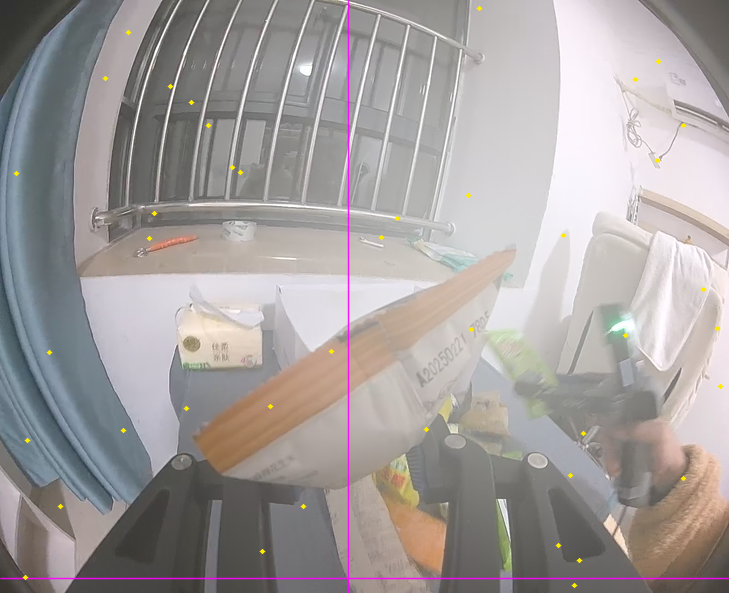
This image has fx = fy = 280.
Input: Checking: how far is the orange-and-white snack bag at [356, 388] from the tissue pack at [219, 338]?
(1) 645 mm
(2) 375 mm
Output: 2
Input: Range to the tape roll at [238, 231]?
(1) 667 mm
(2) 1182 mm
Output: 1
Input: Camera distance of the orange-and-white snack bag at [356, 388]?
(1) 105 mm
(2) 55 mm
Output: 2
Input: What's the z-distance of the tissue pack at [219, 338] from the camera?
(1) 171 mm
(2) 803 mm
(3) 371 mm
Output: 3
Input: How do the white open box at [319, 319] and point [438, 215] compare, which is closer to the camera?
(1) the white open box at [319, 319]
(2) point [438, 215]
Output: 1
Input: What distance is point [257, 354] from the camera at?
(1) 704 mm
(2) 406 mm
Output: 2
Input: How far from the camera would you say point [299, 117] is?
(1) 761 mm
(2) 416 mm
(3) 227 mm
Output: 1
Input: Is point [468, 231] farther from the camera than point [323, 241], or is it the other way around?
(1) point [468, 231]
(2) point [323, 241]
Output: 1
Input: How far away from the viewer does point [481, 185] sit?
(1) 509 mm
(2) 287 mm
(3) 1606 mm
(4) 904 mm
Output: 4
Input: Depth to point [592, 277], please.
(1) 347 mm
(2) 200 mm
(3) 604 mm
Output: 3
